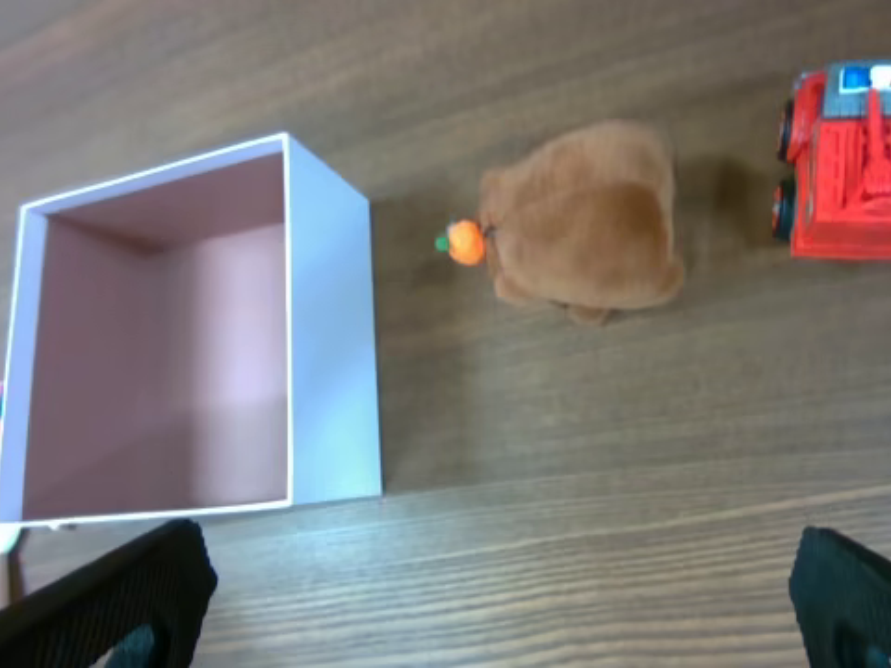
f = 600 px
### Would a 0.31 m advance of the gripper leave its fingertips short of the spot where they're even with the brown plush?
nope

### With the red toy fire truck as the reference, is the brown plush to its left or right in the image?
left

